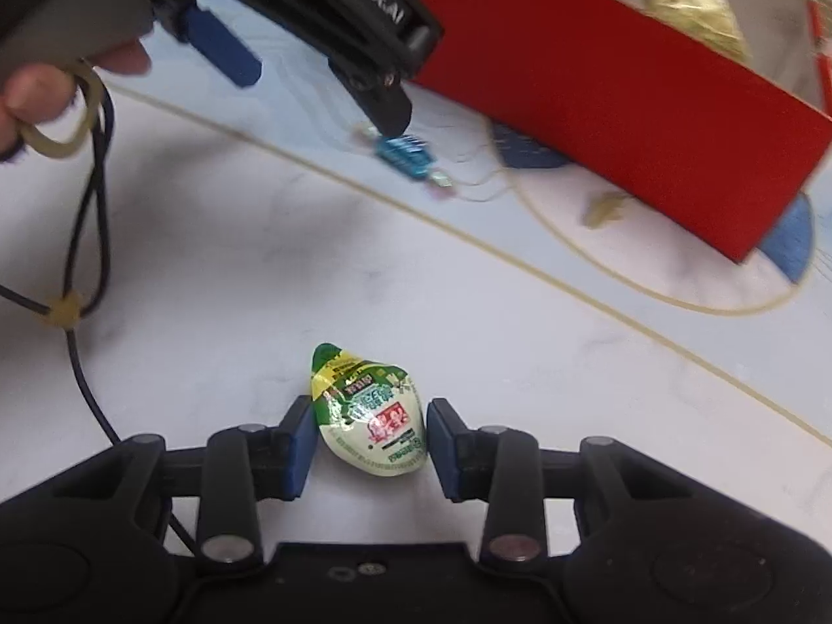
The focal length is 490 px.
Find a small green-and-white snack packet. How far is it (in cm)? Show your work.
Location: (369, 417)
Opposite edges: (364, 360), (371, 475)
Size in the image = √((371 - 364)² + (475 - 360)²) = 115 px
Real size ≈ 3.6 cm
Depth = focal length × real size / size in the image = 490 × 3.6 / 115 = 15.3 cm
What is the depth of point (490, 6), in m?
0.207
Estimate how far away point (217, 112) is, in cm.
29.4
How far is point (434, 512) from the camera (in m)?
0.173
